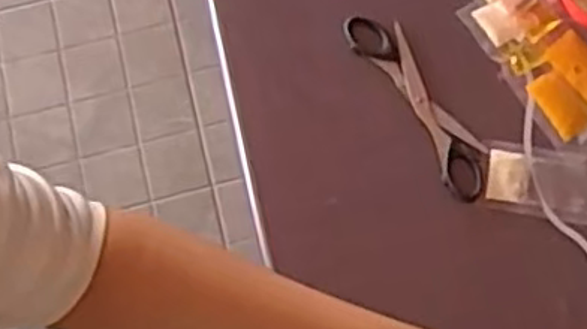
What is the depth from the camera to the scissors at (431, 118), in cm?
70.8
